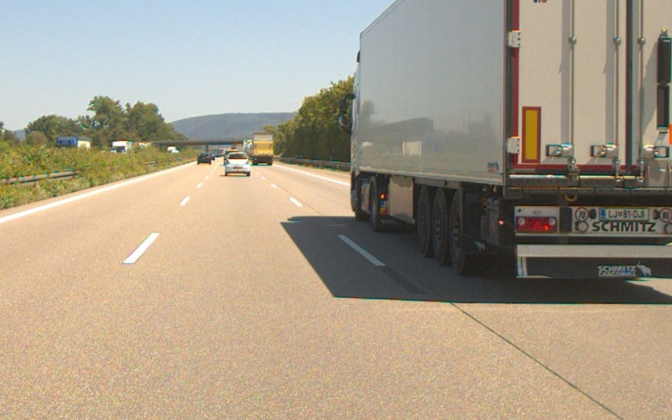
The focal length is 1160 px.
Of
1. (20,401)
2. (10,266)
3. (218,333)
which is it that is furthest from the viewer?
(10,266)

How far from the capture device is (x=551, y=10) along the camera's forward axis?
10.7 m

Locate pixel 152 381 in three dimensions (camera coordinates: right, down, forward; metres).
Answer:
(-1.23, 1.09, 7.81)

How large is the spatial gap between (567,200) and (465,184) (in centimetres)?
282

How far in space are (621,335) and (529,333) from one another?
2.62ft

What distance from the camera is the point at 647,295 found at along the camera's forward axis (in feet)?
42.7

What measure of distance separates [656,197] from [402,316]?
3027 millimetres

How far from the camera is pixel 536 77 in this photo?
11061mm

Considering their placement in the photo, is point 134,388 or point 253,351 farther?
point 253,351

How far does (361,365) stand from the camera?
8573 mm

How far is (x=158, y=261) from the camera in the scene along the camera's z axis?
16.4 metres

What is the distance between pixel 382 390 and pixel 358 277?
6789 millimetres

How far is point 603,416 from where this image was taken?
23.3 feet

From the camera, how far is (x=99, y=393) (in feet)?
24.5

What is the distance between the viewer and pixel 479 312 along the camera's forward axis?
11.6 metres

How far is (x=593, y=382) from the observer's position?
7956 millimetres

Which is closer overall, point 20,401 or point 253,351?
point 20,401

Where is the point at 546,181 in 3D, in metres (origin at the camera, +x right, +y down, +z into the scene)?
(1.96, -0.25, 11.04)

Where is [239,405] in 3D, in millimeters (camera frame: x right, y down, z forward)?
(-586, 1127, 7090)

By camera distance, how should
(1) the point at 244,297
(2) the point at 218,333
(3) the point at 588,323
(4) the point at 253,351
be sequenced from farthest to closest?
(1) the point at 244,297 > (3) the point at 588,323 > (2) the point at 218,333 > (4) the point at 253,351

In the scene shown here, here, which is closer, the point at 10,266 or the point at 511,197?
the point at 511,197

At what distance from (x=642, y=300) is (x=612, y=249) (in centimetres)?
64

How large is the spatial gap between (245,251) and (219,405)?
11053mm
